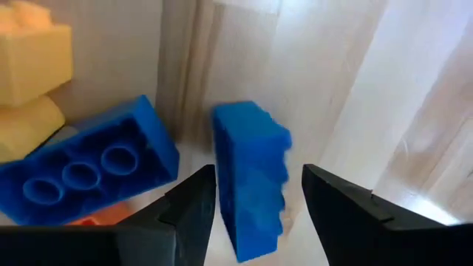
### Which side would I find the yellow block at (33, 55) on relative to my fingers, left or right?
left

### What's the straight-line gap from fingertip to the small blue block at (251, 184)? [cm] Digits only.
2.1

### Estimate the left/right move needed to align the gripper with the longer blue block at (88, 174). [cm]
6.4 left

